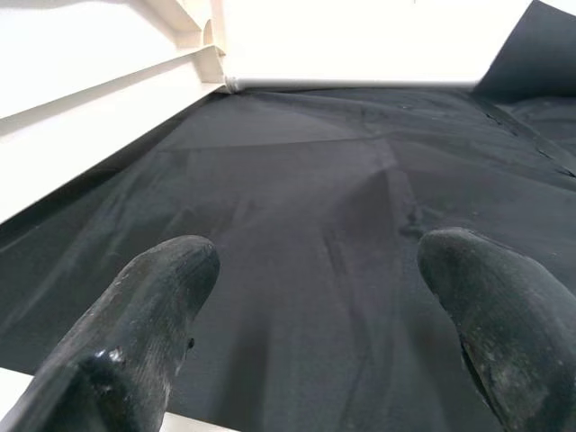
Measured from the camera, the closer of pixel <373, 152> and pixel <511, 256> is pixel <511, 256>.
In camera coordinates, pixel <326, 156> has a depth of 0.29 metres.
As the crow flies, pixel <19, 339> to pixel <511, 256> is 0.17 metres.
Pixel <511, 346> appears at a camera distance of 0.07 metres.
The direct distance between pixel <168, 196> and pixel <262, 116> works out to 0.19 metres.
Measured from the camera, the farther of pixel <19, 339> and pixel <168, 196> is pixel <168, 196>.
Pixel <262, 116> is at a depth of 0.40 metres.
